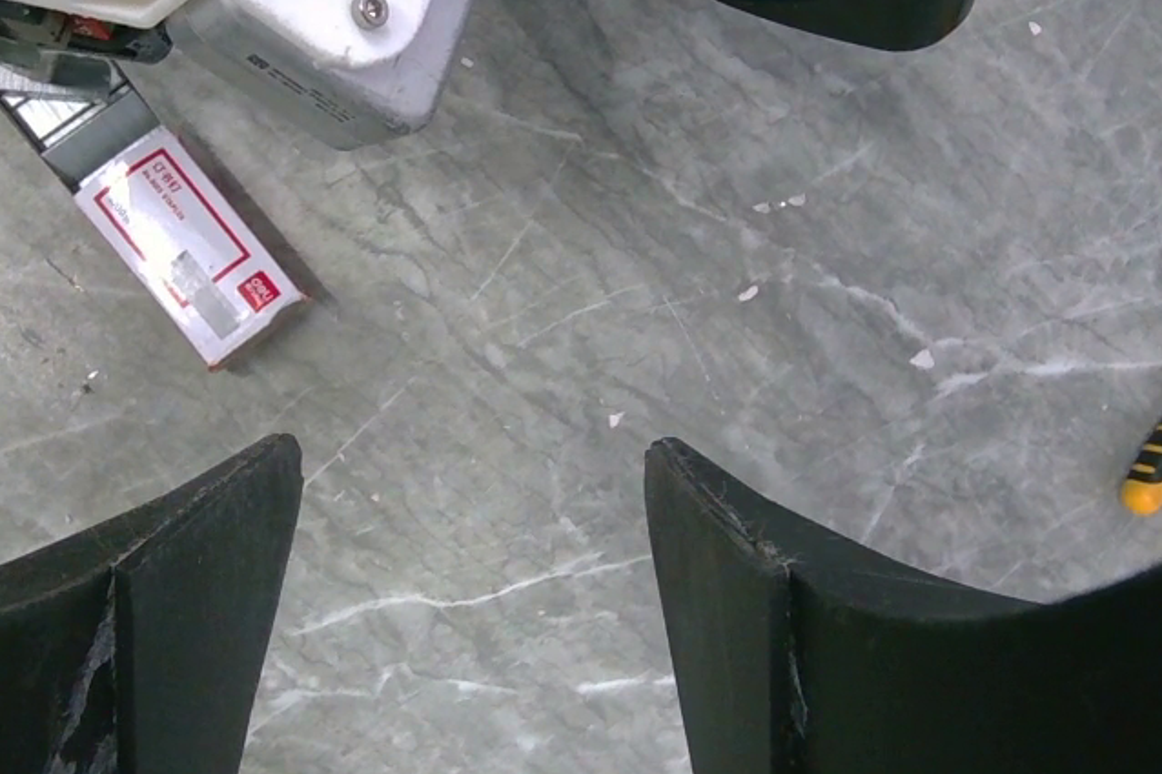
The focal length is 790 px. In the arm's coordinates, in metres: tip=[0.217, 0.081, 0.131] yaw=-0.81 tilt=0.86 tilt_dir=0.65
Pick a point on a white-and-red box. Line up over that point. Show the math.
White-and-red box: at (148, 197)
Spot straight below the gripper: (442, 403)
Error right in the image: about -0.091 m
Error up in the image: about 0.066 m
Image right, in the arm's axes = (cos(yaw), sin(yaw)) = (cos(-0.81), sin(-0.81)) = (0.689, -0.724)
Image up, in the arm's axes = (-sin(yaw), cos(yaw)) = (0.724, 0.689)
Move = error right * image right + error up * image up = -0.091 * (0.689, -0.724) + 0.066 * (0.724, 0.689) = (-0.015, 0.111) m
Target = tip + move = (0.217, 0.081) + (-0.015, 0.111) = (0.202, 0.192) m
Distance to move = sqrt((-0.015)^2 + 0.111^2) = 0.112 m
Already lined up (within 0.02 m)? 0.112 >= 0.02, so no
